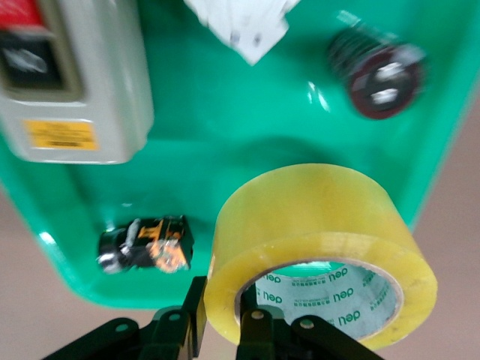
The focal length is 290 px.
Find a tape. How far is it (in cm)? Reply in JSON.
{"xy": [322, 217], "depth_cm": 11.2}
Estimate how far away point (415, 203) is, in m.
0.178
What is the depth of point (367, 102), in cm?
11.8
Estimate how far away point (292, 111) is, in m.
0.175
